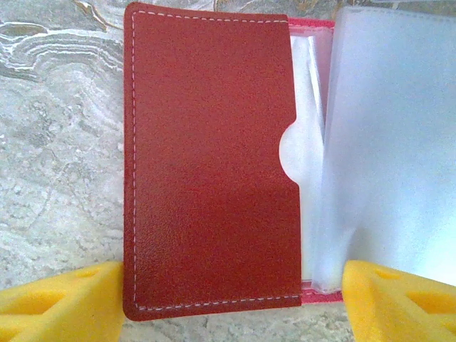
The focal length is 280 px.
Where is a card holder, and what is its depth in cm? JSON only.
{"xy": [207, 228], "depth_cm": 9.2}
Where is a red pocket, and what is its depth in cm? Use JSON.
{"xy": [214, 100], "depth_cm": 9.6}
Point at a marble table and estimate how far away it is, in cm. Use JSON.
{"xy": [57, 142], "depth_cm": 9.8}
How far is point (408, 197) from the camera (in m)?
0.098
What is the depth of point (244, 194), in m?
0.094
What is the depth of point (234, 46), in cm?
9.9
